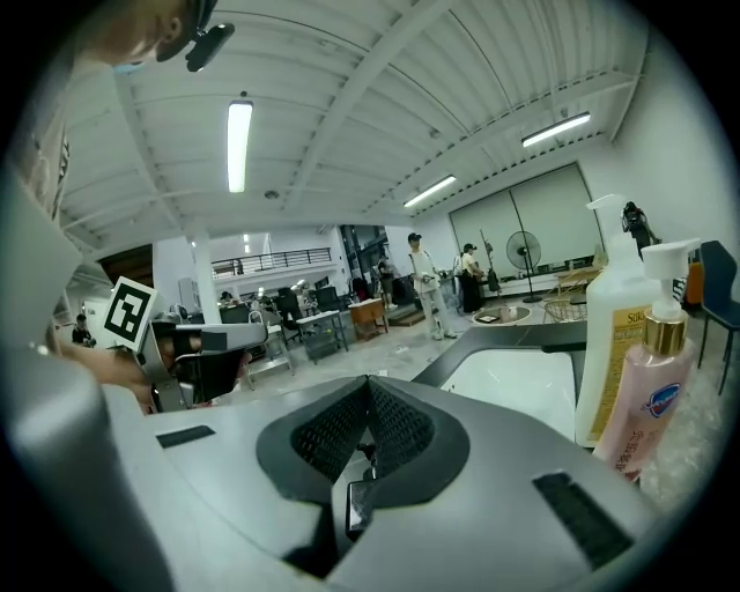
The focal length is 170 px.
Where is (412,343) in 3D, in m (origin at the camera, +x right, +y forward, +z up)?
(0.684, 2.698, -0.825)

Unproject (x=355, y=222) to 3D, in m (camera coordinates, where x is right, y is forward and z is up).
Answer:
(-0.331, 3.945, 1.656)

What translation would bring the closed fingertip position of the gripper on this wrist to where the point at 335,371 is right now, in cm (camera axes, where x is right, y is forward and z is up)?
(-47.1, 222.6, -107.2)

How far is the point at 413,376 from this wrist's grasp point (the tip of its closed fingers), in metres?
1.932

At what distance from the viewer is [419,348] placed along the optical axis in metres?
2.437

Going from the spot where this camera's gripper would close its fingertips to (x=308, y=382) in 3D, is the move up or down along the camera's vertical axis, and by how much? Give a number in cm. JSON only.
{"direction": "down", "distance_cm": 116.9}

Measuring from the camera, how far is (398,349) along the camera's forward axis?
2.603 m

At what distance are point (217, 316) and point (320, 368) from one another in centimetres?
184.7

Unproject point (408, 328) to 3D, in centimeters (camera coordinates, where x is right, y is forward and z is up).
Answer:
(80.5, 349.7, -74.7)

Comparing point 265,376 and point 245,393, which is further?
point 265,376

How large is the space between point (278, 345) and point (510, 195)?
5807 mm

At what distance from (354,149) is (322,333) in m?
3.069

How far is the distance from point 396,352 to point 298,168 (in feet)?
9.948

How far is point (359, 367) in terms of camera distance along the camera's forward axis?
2.319m

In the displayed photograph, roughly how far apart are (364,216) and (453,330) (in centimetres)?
323.2

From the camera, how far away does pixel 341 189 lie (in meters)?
2.924

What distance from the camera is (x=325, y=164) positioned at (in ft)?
7.167

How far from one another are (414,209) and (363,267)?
2.264 m

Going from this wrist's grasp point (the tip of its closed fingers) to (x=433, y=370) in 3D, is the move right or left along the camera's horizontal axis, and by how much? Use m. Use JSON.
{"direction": "right", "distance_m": 0.194}

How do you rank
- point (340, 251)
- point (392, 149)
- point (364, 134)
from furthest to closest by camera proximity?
1. point (340, 251)
2. point (392, 149)
3. point (364, 134)

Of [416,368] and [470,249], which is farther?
[470,249]

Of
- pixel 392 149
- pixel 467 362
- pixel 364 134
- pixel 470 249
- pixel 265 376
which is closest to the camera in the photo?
pixel 467 362

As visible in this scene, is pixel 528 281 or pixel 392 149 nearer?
pixel 392 149

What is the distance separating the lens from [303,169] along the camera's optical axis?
198.9 cm

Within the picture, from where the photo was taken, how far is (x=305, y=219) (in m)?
3.199

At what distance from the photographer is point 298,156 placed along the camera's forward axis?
184.2 cm

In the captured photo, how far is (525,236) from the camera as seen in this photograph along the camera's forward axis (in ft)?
8.883
